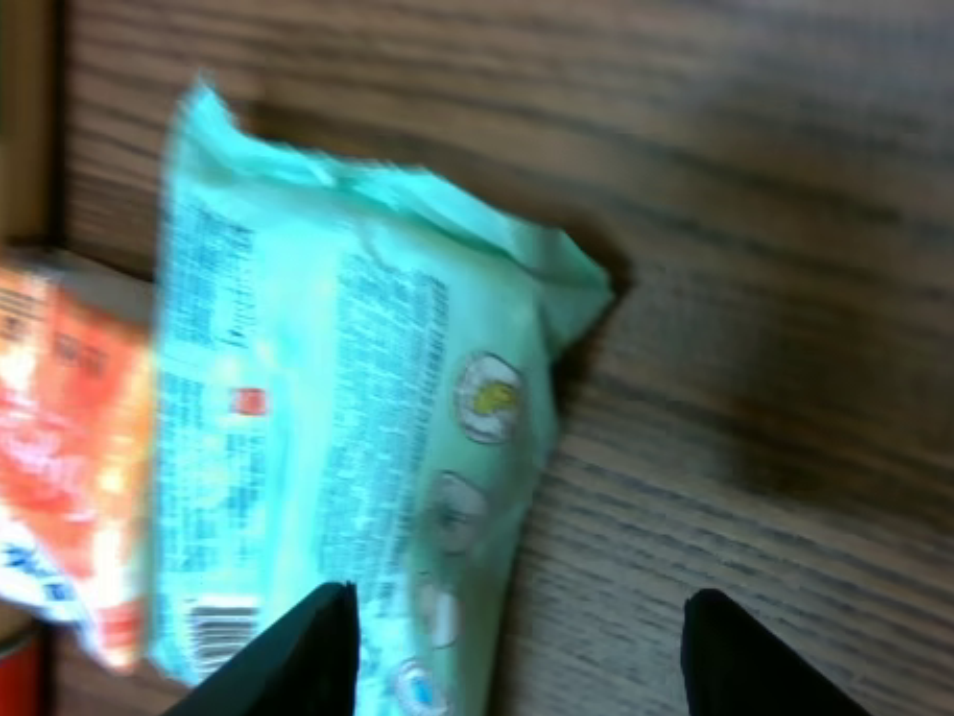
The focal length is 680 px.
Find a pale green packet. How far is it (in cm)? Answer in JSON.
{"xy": [376, 305], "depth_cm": 9.8}
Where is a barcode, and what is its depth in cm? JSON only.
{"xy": [220, 616], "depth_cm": 13.1}
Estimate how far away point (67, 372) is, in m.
0.12
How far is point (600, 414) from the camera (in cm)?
12.0
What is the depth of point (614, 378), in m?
0.12
